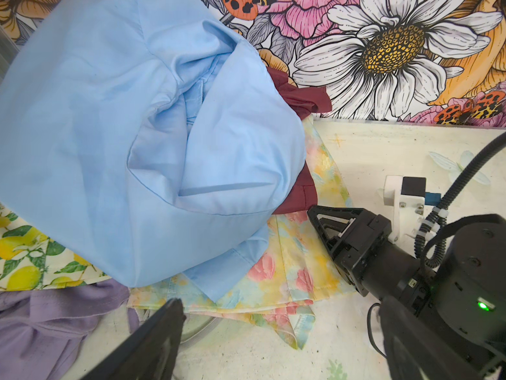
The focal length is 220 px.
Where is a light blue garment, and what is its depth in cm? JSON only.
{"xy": [140, 141], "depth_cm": 18.2}
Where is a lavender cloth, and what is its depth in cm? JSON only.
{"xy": [30, 329], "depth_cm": 20.3}
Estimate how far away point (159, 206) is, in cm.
16.5
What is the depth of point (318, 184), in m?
0.362
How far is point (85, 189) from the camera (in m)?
0.197
